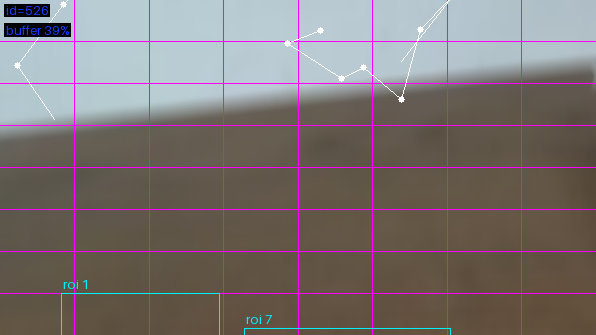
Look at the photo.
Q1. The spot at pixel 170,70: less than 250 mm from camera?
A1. nope

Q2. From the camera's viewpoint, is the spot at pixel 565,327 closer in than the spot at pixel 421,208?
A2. yep

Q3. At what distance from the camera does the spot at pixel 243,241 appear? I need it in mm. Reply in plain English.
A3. Relative to the camera, the spot at pixel 243,241 sits at a depth of 439 mm.

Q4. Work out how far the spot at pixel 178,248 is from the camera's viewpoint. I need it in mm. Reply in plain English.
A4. The camera sees the spot at pixel 178,248 at a depth of 444 mm.

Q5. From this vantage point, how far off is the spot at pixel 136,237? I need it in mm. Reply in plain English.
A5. From where the picture was taken, the spot at pixel 136,237 is about 465 mm away.

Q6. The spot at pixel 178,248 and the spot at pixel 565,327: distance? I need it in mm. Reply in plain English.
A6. The 3D distance between the spot at pixel 178,248 and the spot at pixel 565,327 comes to 243 mm.

